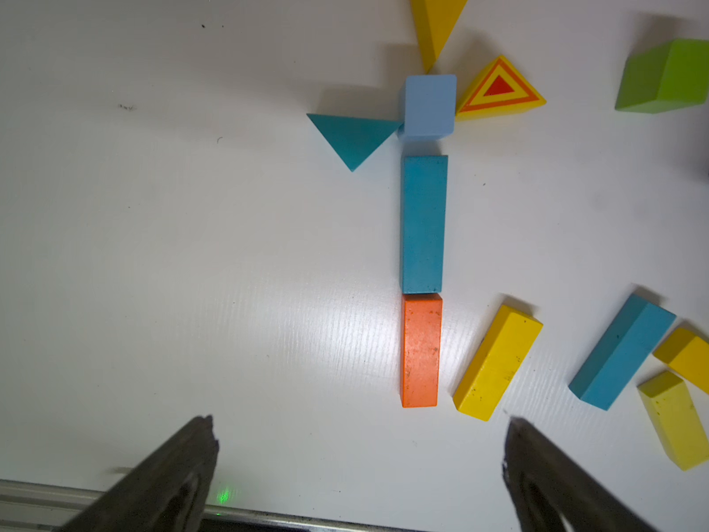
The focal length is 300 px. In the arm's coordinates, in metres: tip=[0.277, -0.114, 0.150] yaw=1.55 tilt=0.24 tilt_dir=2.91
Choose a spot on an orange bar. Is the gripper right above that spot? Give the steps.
Orange bar: at (421, 305)
Going straight down, the gripper lands at: (351, 289)
Gap right in the picture ≈ 0.051 m
Gap up in the picture ≈ -0.008 m
Picture right, in the arm's axes = (cos(yaw), sin(yaw)) = (cos(1.55), sin(1.55)) = (0.021, 1.000)
Picture up, in the arm's axes = (-sin(yaw), cos(yaw)) = (-1.000, 0.021)
Move = gap right × picture right + gap up × picture up = 0.051 × (0.021, 1.000) + (-0.008) × (-1.000, 0.021) = (0.009, 0.051) m
Goal = tip + move = (0.277, -0.114) + (0.009, 0.051) = (0.286, -0.063) m
Distance to move = √(0.009² + 0.051²) = 0.052 m
Lined up (within 0.02 m)? 0.052 ≥ 0.02, so no
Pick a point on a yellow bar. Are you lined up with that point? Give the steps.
Yellow bar: at (512, 333)
Going straight down, the gripper lands at: (351, 289)
Gap right in the picture ≈ 0.124 m
Gap up in the picture ≈ -0.030 m
Picture right, in the arm's axes = (cos(yaw), sin(yaw)) = (cos(1.55), sin(1.55)) = (0.021, 1.000)
Picture up, in the arm's axes = (-sin(yaw), cos(yaw)) = (-1.000, 0.021)
Move = gap right × picture right + gap up × picture up = 0.124 × (0.021, 1.000) + (-0.030) × (-1.000, 0.021) = (0.033, 0.123) m
Goal = tip + move = (0.277, -0.114) + (0.033, 0.123) = (0.310, 0.009) m
Distance to move = √(0.033² + 0.123²) = 0.127 m
Lined up (within 0.02 m)? 0.127 ≥ 0.02, so no
